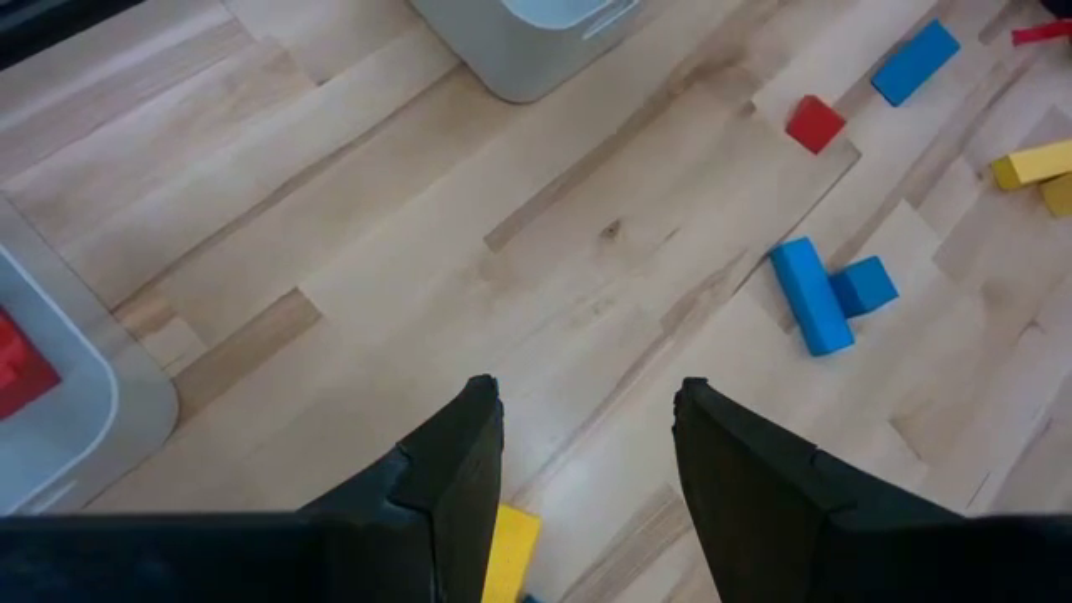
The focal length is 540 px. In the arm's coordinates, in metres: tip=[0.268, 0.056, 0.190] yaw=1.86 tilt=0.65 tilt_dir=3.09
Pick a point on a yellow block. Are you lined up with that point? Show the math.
Yellow block: pixel (515, 536)
Spot straight below the gripper: (472, 432)
Offset right in the picture ≈ 0.021 m
Offset up in the picture ≈ -0.052 m
Picture right, in the arm's axes = (cos(yaw), sin(yaw)) = (cos(1.86), sin(1.86)) = (-0.285, 0.958)
Picture up, in the arm's axes = (-sin(yaw), cos(yaw)) = (-0.958, -0.285)
Move = offset right · picture right + offset up · picture up = 0.021 · (-0.285, 0.958) + (-0.052) · (-0.958, -0.285) = (0.044, 0.035) m
Target = tip + move = (0.268, 0.056) + (0.044, 0.035) = (0.312, 0.091) m
Length of the move = √(0.044² + 0.035²) = 0.056 m
Lined up (within 0.02 m)? 0.056 ≥ 0.02, so no
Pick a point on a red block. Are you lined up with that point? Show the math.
Red block: pixel (816, 123)
Spot straight below the gripper: (472, 432)
Offset right in the picture ≈ 0.241 m
Offset up in the picture ≈ 0.218 m
Picture right, in the arm's axes = (cos(yaw), sin(yaw)) = (cos(1.86), sin(1.86)) = (-0.285, 0.958)
Picture up, in the arm's axes = (-sin(yaw), cos(yaw)) = (-0.958, -0.285)
Move = offset right · picture right + offset up · picture up = 0.241 · (-0.285, 0.958) + 0.218 · (-0.958, -0.285) = (-0.278, 0.169) m
Target = tip + move = (0.268, 0.056) + (-0.278, 0.169) = (-0.010, 0.225) m
Length of the move = √((-0.278)² + 0.169²) = 0.325 m
Lined up (within 0.02 m)? 0.325 ≥ 0.02, so no
